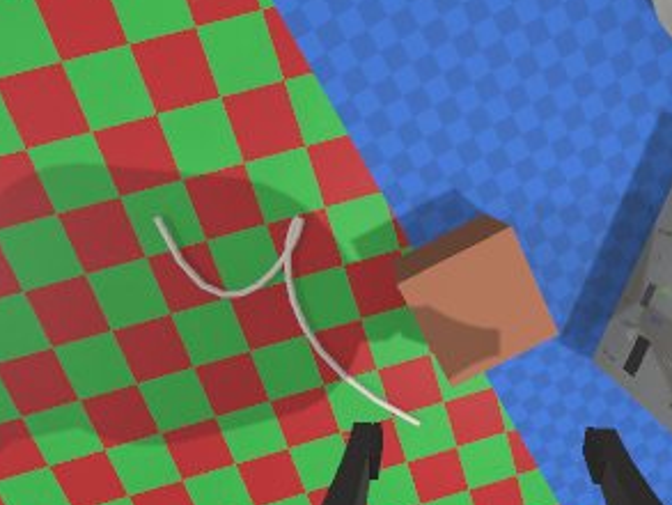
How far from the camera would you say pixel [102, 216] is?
around 25.9 centimetres
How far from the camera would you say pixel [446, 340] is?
around 20.7 centimetres
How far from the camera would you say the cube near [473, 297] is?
around 20.4 centimetres
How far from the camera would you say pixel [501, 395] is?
around 26.0 centimetres
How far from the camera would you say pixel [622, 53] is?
around 23.1 centimetres
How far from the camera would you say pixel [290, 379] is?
around 26.6 centimetres
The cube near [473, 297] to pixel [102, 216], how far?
around 16.2 centimetres
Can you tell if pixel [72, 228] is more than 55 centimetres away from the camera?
nope
